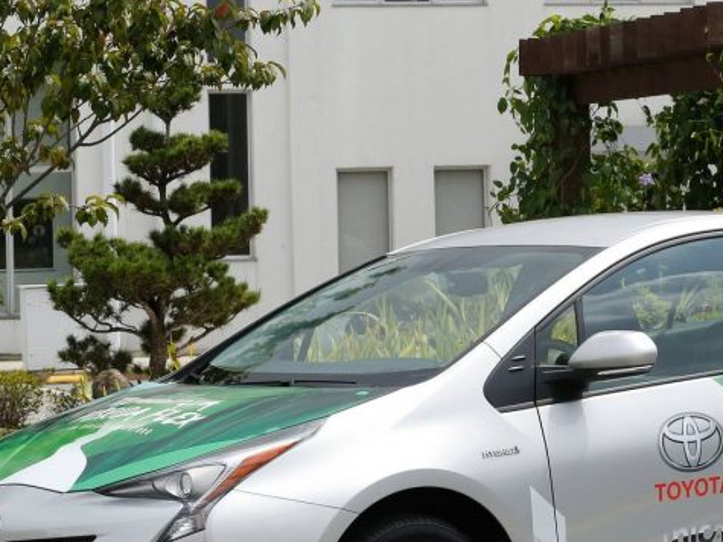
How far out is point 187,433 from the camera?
6713 mm

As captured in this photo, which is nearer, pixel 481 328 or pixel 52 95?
pixel 481 328

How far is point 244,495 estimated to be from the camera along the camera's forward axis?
6381 millimetres

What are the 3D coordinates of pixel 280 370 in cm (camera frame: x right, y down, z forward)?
(-27, 34, 742)

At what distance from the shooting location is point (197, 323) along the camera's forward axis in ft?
76.0

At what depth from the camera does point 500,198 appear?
17785 millimetres

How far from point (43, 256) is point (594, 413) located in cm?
2403

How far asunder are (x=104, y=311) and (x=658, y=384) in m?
16.7

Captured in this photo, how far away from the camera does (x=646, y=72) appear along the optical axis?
52.9 feet

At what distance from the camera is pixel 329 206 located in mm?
29905

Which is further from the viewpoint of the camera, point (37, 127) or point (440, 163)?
point (440, 163)

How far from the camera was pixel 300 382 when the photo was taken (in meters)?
7.18

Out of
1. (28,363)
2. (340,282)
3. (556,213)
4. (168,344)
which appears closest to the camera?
(340,282)

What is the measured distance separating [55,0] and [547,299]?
497cm

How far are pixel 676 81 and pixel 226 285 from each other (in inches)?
332

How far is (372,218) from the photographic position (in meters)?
30.4

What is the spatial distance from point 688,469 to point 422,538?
40.3 inches

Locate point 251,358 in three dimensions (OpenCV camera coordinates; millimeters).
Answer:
(-382, 306, 7711)

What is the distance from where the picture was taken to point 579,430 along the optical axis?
22.8 feet

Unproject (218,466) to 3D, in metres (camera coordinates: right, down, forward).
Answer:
(-0.42, 0.57, 6.44)

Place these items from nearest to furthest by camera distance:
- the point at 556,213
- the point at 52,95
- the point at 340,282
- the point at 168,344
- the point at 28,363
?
the point at 340,282
the point at 52,95
the point at 556,213
the point at 168,344
the point at 28,363

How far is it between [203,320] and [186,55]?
38.2 feet
